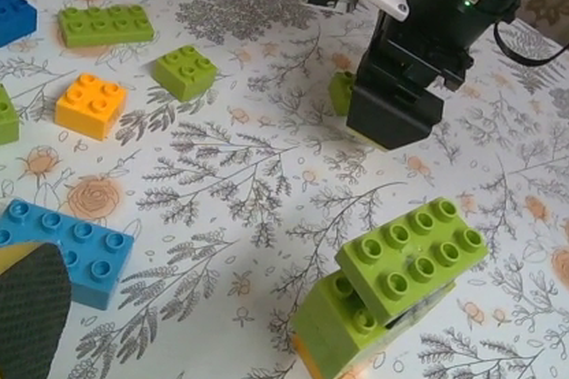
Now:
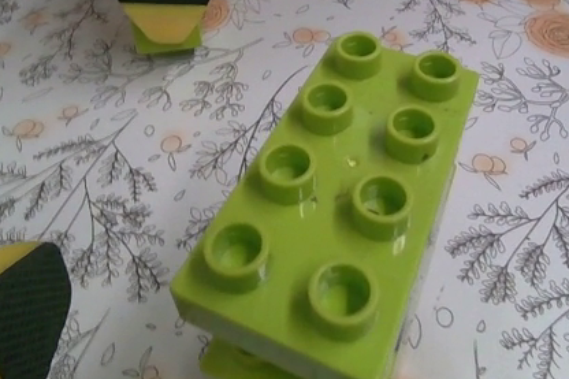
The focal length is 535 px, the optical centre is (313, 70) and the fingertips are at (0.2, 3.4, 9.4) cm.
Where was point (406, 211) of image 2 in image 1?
[431, 276]
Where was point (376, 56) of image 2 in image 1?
[453, 216]
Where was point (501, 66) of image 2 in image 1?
[521, 264]
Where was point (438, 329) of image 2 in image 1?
[391, 369]
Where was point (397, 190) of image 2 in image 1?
[430, 268]
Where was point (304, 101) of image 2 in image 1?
[415, 215]
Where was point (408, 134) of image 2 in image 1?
[446, 253]
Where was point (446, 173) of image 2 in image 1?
[450, 278]
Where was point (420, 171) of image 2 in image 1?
[442, 269]
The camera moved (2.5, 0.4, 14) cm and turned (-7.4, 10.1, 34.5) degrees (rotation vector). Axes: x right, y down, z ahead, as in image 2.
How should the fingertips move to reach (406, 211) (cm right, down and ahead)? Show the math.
Match in image 1: (431, 276)
Lens distortion: small
Without the rotation = (431, 276) rotated by (7.4, -10.1, -34.5) degrees = (407, 129)
Disparity in y = 129 - 211 = -82 px
Pixels from centre = 129 - 70 = 59 px
Depth = (focal length * move down - pixels from centre * move ahead) / disparity = (535 * 0.4 - 59 * 14) / (-82) = (214 - 826) / (-82) = -612 / (-82) = 7.5 cm
Right of the camera = (x - centre x) * depth / focal length = (406 - 313) * 7.5 / 535 = 1.3 cm
Down from the camera = (y - centre y) * depth / focal length = (211 - 70) * 7.5 / 535 = 2.0 cm
From the fingertips = (right, down, depth) - fingertips = (1.3, 2.0, 7.5) - (0.2, 3.4, 9.4) = (1.1, -1.4, -1.9) cm
Between the fingers? no
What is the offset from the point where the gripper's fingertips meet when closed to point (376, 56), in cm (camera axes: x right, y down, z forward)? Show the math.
Match in image 1: (453, 216)
Lens distortion: small, but the parallax is too slight for a reliable depth
Depth: about 10.3 cm
Right of the camera = (x - centre x) * depth / focal length = (376 - 313) * 10.3 / 535 = 1.2 cm
Down from the camera = (y - centre y) * depth / focal length = (56 - 70) * 10.3 / 535 = -0.3 cm
From the fingertips = (right, down, depth) - fingertips = (1.2, -0.3, 10.3) - (0.2, 3.4, 9.4) = (1.0, -3.7, 0.9) cm
Between the fingers? no
